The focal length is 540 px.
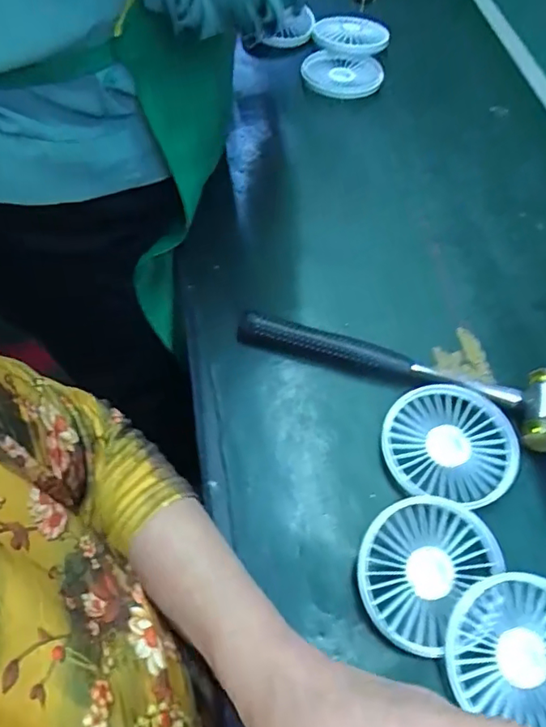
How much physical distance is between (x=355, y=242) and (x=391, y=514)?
0.876 feet

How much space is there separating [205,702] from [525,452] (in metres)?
0.270

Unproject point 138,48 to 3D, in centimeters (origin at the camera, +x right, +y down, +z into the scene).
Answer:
(-9.3, -21.9, 37.8)

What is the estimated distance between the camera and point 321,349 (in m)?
0.417

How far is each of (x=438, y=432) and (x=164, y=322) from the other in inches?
11.26

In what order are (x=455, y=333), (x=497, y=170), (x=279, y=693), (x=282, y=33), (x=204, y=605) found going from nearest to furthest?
1. (x=279, y=693)
2. (x=204, y=605)
3. (x=455, y=333)
4. (x=497, y=170)
5. (x=282, y=33)

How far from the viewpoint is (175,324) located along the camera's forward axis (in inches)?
21.78

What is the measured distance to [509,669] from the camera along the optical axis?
0.309 metres

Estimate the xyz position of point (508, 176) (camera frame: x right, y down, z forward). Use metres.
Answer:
(0.240, -0.191, 0.555)

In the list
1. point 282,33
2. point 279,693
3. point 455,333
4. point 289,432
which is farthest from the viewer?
point 282,33

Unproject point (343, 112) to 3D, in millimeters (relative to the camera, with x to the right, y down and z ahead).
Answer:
(80, -286, 619)

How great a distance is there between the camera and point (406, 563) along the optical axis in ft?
1.088

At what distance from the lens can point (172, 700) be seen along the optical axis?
24.2 centimetres

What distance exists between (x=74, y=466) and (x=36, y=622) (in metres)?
0.104

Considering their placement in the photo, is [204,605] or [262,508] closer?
[204,605]

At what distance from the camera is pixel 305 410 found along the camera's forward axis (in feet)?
1.310

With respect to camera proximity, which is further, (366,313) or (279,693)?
(366,313)

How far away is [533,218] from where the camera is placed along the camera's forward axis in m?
0.517

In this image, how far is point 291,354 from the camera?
419mm

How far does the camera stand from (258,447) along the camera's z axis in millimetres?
386

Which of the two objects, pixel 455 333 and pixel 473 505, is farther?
pixel 455 333

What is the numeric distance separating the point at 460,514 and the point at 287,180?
409mm

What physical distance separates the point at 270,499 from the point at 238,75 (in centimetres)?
45.2
